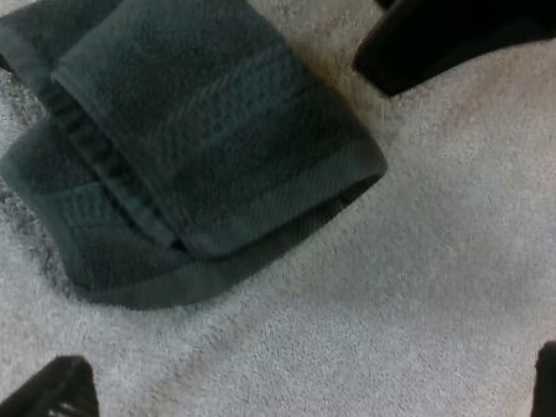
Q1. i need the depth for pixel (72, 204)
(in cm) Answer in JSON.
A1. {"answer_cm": 33.6}

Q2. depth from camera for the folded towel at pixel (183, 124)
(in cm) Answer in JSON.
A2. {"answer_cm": 34.1}

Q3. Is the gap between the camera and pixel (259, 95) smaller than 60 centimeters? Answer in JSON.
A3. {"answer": true}

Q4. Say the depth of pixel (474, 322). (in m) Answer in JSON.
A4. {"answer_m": 0.391}

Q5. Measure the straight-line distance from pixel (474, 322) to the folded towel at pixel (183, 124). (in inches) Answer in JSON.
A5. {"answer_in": 7.1}

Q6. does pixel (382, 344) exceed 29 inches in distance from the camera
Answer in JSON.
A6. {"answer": false}

